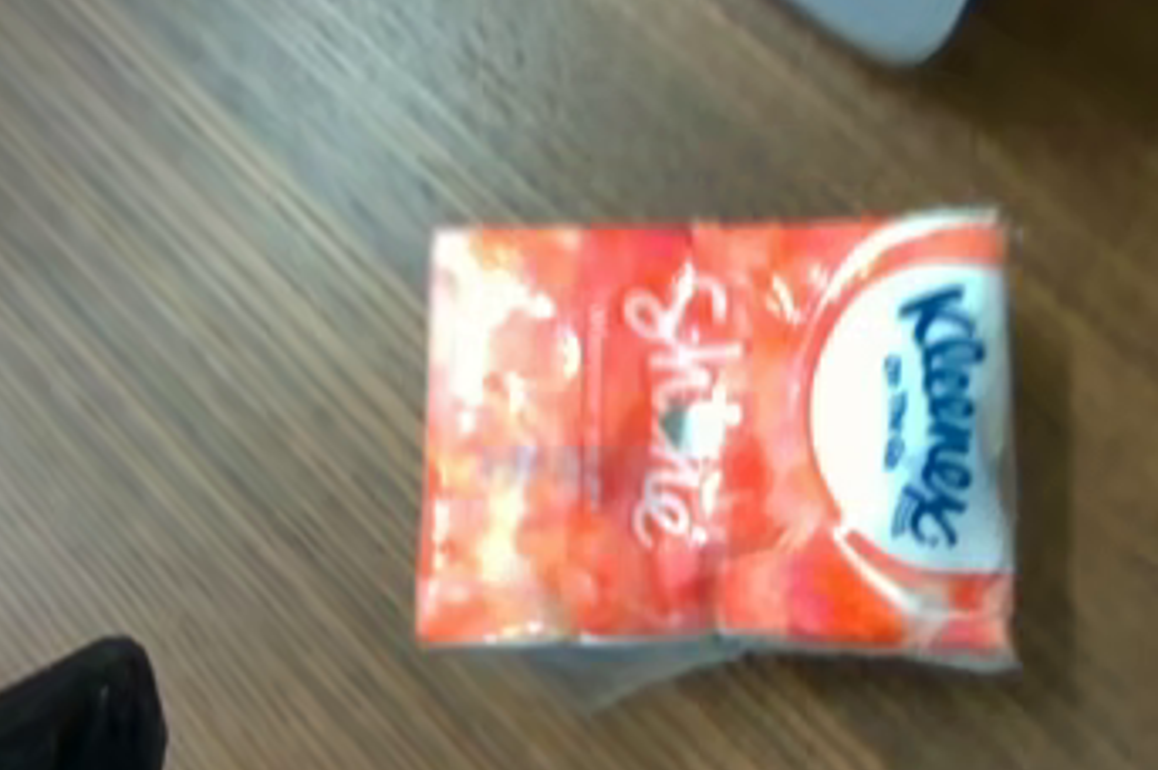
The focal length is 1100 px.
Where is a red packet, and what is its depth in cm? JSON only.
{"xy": [724, 393], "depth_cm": 13.0}
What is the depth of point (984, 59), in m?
0.167
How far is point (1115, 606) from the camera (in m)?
0.150
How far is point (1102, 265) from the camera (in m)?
0.159
